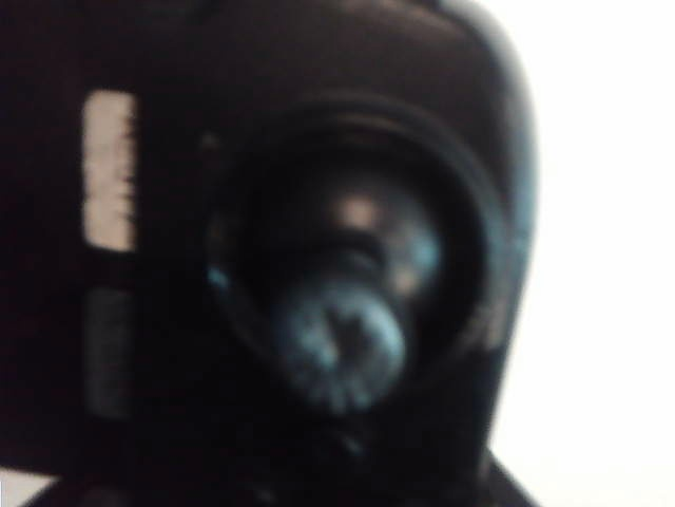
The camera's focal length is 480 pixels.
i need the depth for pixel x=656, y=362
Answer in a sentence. Looking through the camera, pixel x=656, y=362 is about 3.9in away.
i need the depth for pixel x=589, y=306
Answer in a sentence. Looking through the camera, pixel x=589, y=306 is about 3.8in away.
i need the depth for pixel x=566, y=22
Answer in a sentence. Looking through the camera, pixel x=566, y=22 is about 3.1in away.
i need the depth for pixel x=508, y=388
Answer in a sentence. Looking through the camera, pixel x=508, y=388 is about 4.1in away.
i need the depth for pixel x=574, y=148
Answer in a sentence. Looking through the camera, pixel x=574, y=148 is about 3.4in away.
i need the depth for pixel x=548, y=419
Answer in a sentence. Looking through the camera, pixel x=548, y=419 is about 4.2in away.
